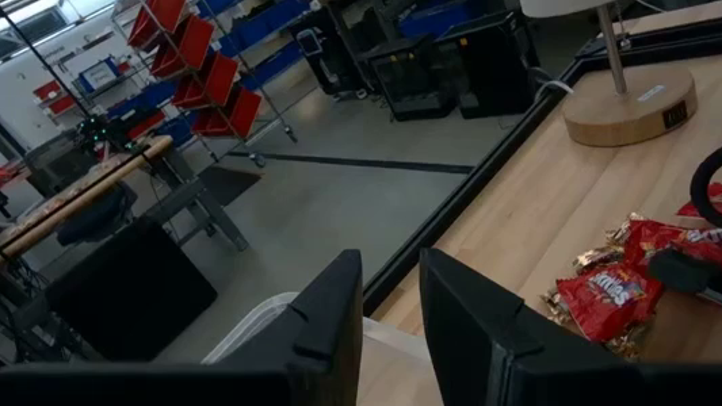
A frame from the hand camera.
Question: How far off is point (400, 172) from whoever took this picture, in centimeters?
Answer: 265.3 centimeters

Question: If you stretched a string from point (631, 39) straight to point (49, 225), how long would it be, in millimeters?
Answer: 2508 millimeters

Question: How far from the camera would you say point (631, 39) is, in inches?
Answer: 27.0 inches

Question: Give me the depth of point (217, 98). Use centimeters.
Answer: 352.2 centimeters

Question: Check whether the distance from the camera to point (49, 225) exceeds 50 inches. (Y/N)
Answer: Y

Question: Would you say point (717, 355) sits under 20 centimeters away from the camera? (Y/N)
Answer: N

